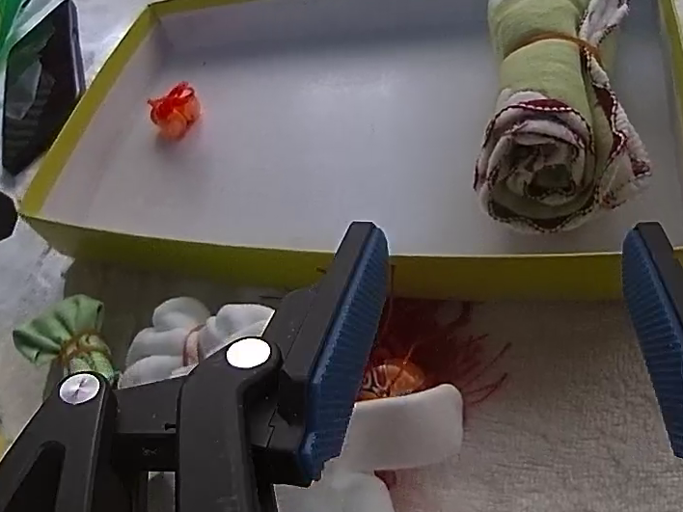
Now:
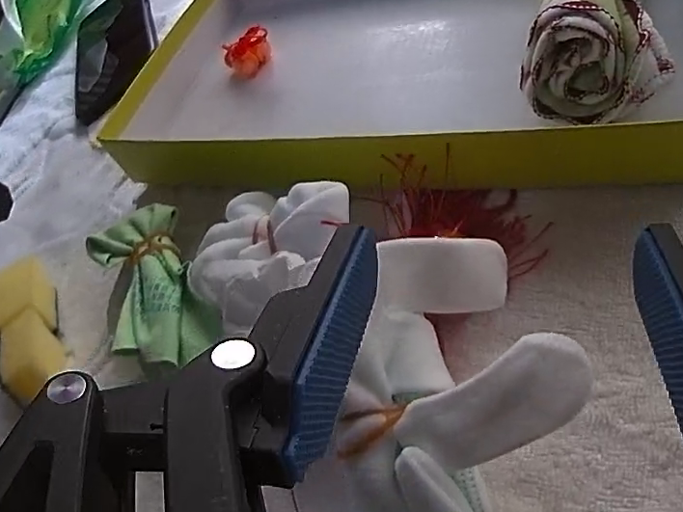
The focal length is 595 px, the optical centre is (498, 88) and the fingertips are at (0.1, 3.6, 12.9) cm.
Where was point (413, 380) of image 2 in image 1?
out of view
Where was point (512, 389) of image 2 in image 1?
out of view
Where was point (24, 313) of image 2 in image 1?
out of view
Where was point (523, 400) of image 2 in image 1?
out of view
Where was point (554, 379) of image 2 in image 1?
out of view
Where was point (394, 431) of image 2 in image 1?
out of view
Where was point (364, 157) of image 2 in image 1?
[298, 267]
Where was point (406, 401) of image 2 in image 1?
out of view
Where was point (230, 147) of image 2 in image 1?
[150, 243]
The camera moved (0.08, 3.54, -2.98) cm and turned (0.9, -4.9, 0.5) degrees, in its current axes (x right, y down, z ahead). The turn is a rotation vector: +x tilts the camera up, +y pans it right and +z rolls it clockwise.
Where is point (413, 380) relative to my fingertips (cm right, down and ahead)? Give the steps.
Same point in image 1: out of view, so can't triangulate
Depth ≈ 13.4 cm
Right of the camera ≈ -2.1 cm
Down from the camera ≈ 7.3 cm
From the fingertips = (right, down, depth) - fingertips = (-2.1, 7.3, 13.4) - (0.1, 3.6, 12.9) = (-2.2, 3.7, 0.5) cm
Between the fingers? no
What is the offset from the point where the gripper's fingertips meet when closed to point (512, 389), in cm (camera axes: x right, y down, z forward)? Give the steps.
Same point in image 1: out of view, so can't triangulate
Depth ≈ 11.5 cm
Right of the camera ≈ 0.3 cm
Down from the camera ≈ 6.4 cm
From the fingertips = (right, down, depth) - fingertips = (0.3, 6.4, 11.5) - (0.1, 3.6, 12.9) = (0.2, 2.8, -1.4) cm
Between the fingers? no
